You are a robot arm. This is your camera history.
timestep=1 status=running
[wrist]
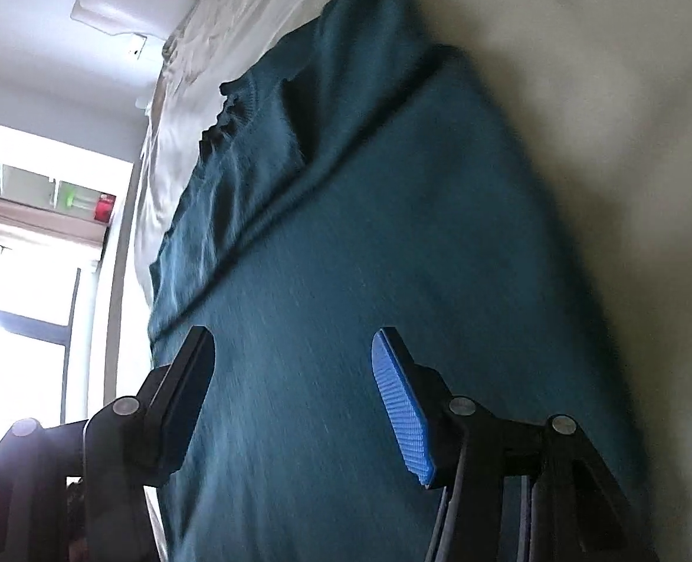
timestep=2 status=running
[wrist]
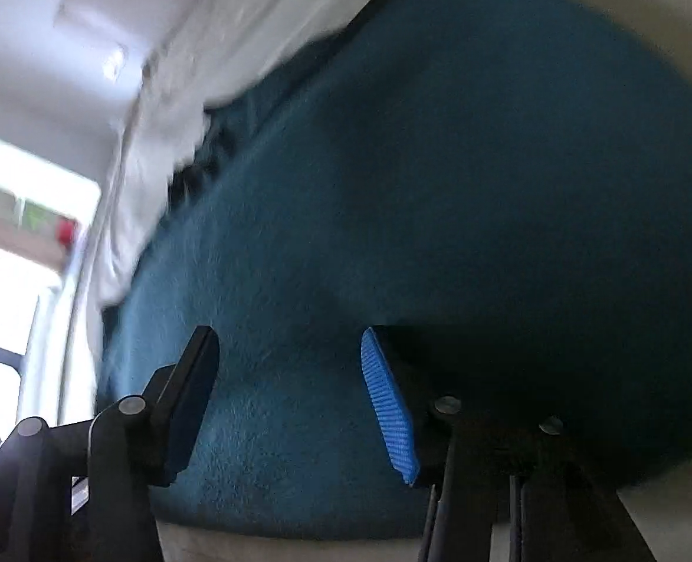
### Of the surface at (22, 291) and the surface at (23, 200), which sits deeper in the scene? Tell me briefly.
I think the surface at (22, 291).

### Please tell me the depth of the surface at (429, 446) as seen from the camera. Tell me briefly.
7.4cm.

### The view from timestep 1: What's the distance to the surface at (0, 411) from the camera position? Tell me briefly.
About 174.6cm from the camera.

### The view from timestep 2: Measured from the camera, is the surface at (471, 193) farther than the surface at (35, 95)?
No

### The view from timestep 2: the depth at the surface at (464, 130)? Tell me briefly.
Maybe 13.6cm.

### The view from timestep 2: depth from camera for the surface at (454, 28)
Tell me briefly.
Depth: 14.7cm.

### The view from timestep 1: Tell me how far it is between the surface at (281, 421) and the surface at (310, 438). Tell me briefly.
3.4cm or so.

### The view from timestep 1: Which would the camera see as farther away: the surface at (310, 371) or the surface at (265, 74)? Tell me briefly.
The more distant is the surface at (265, 74).

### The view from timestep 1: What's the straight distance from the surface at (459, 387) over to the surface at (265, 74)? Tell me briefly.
Estimated: 34.9cm.

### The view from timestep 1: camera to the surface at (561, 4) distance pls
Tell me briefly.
I'd say 13.4cm.

